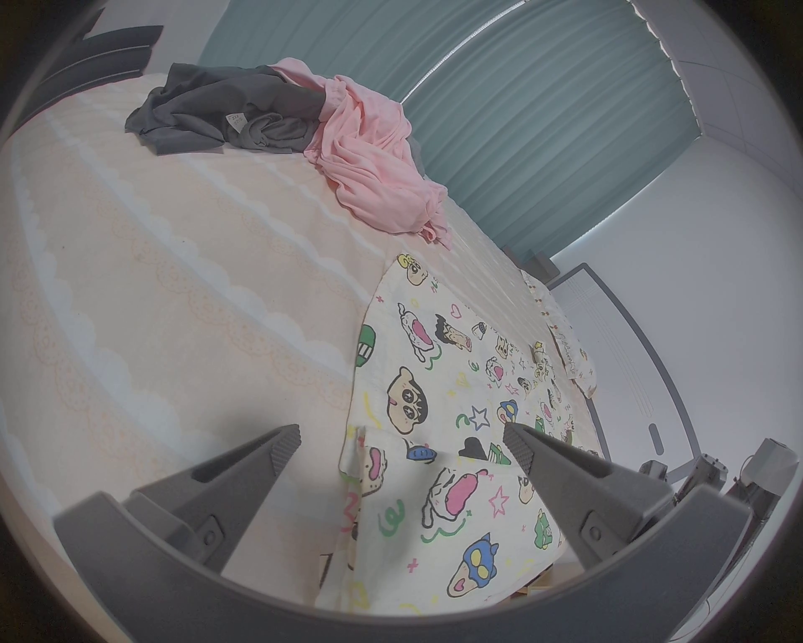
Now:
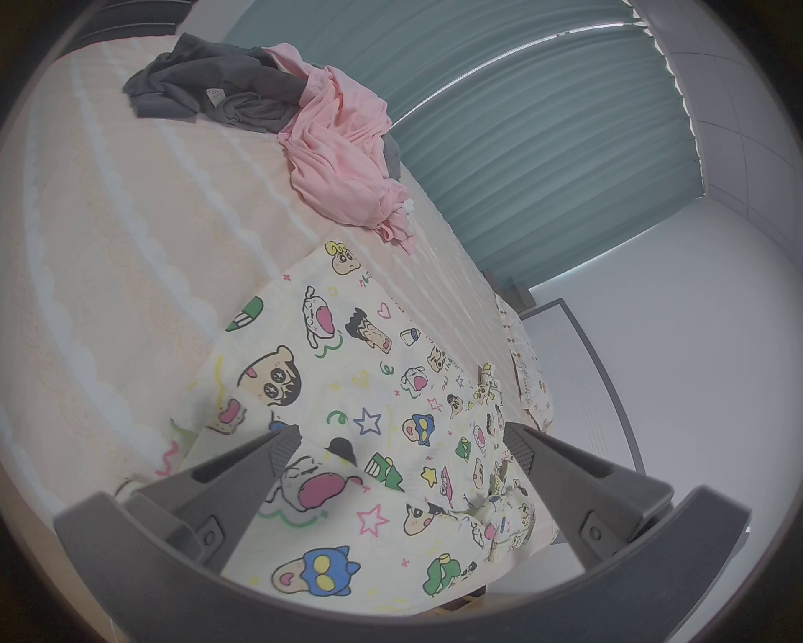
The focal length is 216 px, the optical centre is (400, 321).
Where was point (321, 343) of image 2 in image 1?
[427, 355]
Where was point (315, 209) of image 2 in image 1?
[368, 223]
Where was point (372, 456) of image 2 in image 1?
[489, 446]
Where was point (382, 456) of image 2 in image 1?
[494, 444]
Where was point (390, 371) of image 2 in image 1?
[477, 367]
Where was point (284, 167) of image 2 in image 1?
[326, 185]
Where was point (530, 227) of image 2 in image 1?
[541, 196]
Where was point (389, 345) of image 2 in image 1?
[470, 343]
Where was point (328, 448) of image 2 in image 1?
[461, 452]
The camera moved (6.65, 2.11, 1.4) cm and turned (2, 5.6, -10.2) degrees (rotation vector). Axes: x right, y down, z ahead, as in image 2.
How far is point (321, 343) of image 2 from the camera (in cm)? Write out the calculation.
In image 1: (427, 355)
Lens distortion: small
Corrected for the turn = (427, 355) rotated by (-2, -5.6, 10.2) degrees = (399, 365)
Disparity in x = 399 - 321 = 78 px
Pixels from centre = 399 - 400 = -1 px
Depth = (focal length * move right - pixels from centre * move ahead) / disparity = (216 * 6.65 - (-1) * 1.4) / 78 = (1436.4 - (-1.4)) / 78 = 1437.8 / 78 = 18.4 cm
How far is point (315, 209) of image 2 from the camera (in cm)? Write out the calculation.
In image 1: (368, 223)
Lens distortion: too large to triangulate
Estimated depth: about 25.3 cm
